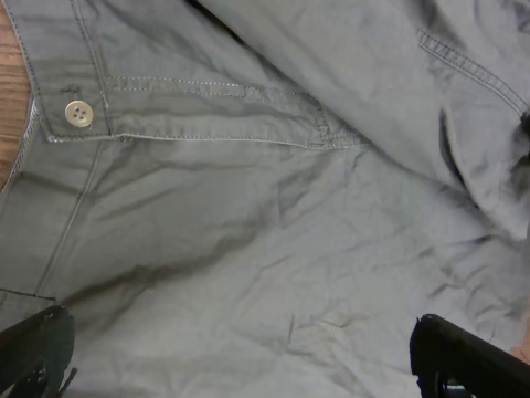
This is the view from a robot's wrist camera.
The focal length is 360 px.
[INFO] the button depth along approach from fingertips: 15.2 centimeters.
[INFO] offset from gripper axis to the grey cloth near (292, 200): 3.5 centimeters to the right, 4.8 centimeters down.
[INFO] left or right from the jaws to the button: Left.
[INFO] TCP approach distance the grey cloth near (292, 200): 17.4 centimeters.
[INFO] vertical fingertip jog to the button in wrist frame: 2.5 centimeters up.
